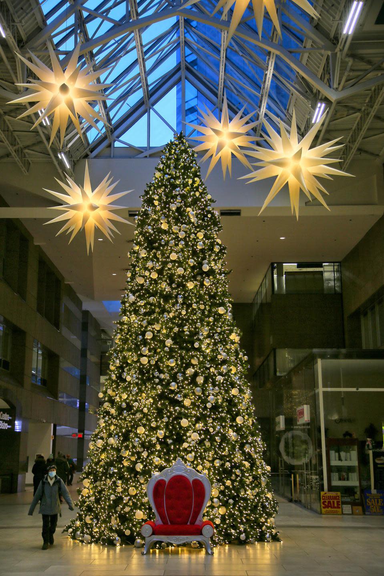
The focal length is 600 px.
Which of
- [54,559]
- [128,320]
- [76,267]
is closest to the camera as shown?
[54,559]

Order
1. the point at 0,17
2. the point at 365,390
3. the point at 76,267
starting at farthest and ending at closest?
the point at 76,267 > the point at 365,390 > the point at 0,17

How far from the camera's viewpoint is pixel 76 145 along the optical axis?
2089 centimetres

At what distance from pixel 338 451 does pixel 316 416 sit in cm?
112

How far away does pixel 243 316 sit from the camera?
125 feet

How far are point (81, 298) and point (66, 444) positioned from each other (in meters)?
9.66

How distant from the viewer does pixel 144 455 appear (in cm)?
946

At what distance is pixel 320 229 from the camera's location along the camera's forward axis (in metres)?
24.1

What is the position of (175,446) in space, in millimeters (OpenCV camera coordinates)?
(-263, 2537, 9586)

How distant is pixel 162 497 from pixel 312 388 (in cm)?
956

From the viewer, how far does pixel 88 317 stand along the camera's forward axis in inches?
1752

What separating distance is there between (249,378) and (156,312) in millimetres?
29336

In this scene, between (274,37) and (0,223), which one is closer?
(274,37)

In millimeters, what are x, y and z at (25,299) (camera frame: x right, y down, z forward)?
(-6973, 462, 25109)

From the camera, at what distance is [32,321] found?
26.3m

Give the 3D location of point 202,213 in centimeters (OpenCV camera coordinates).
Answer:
(20, -135, 1087)

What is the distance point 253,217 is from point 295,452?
8605 mm

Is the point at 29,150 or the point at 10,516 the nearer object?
the point at 10,516

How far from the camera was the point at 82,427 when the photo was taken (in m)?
42.7

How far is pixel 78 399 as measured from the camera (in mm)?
41031

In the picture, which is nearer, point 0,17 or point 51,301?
point 0,17

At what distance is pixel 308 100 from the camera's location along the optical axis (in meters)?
17.2

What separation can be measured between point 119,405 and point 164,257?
2.67 metres
